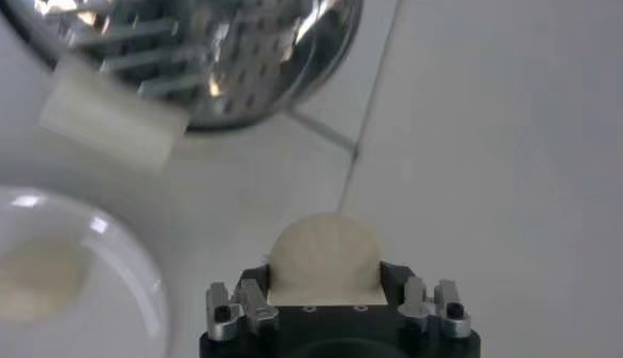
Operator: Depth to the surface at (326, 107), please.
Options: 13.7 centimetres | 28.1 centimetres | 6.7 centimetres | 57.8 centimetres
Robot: 57.8 centimetres
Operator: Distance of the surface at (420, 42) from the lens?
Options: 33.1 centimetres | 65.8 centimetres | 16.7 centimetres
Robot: 65.8 centimetres
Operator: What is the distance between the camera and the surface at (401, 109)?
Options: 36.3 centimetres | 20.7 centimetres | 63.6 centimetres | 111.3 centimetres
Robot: 63.6 centimetres
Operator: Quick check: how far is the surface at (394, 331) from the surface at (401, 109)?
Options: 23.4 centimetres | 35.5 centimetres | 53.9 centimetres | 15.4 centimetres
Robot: 53.9 centimetres
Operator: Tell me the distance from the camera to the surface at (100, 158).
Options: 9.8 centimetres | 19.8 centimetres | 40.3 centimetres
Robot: 40.3 centimetres
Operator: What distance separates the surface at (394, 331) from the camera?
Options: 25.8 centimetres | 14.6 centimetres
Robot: 14.6 centimetres
